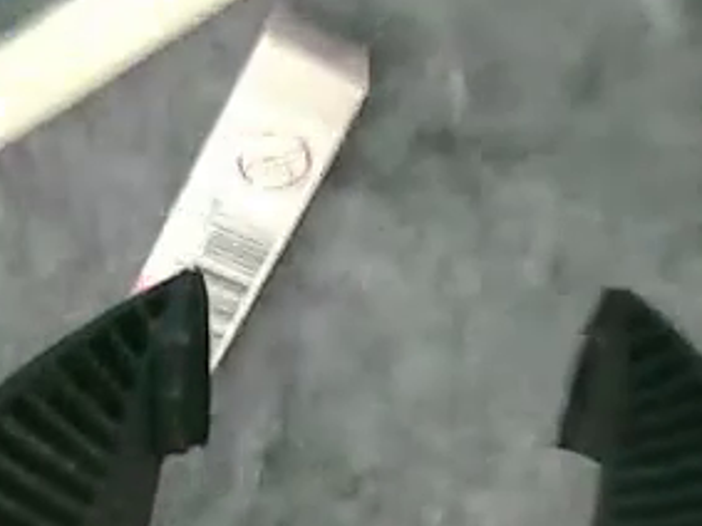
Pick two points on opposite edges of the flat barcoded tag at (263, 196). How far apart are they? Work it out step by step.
Actual size ~ 1.7 cm
Opposite edges: (197, 161), (300, 215)
Size in pixels = sqrt((300 - 197)**2 + (215 - 161)**2) = 116 px
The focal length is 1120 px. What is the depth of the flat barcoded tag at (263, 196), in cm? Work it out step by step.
Distance from the camera = focal length * actual size / size in pixels = 1120 * 1.7 / 116 = 16.4 cm
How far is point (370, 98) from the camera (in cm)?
16.7
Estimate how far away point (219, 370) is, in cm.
18.7
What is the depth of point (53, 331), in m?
0.185
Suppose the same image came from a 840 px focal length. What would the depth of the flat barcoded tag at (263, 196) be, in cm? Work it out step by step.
Distance from the camera = focal length * actual size / size in pixels = 840 * 1.7 / 116 = 12.3 cm
